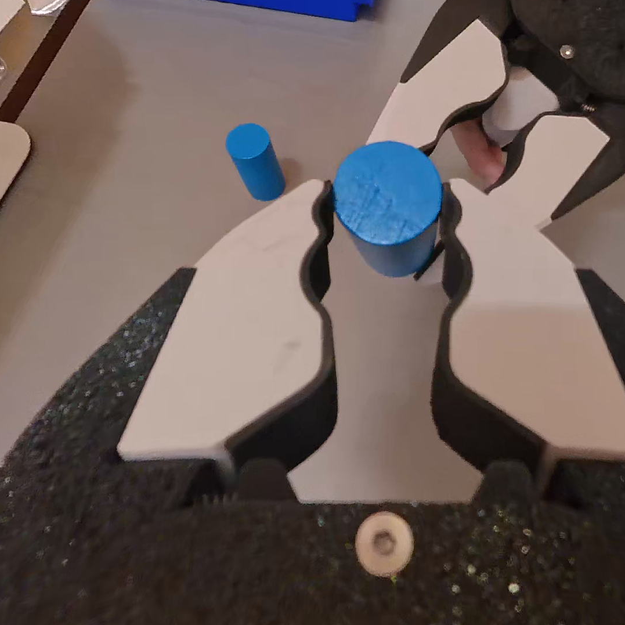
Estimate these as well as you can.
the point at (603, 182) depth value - 16 cm
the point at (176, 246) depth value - 37 cm
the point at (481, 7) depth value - 16 cm
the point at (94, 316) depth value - 36 cm
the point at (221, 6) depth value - 43 cm
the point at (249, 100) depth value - 40 cm
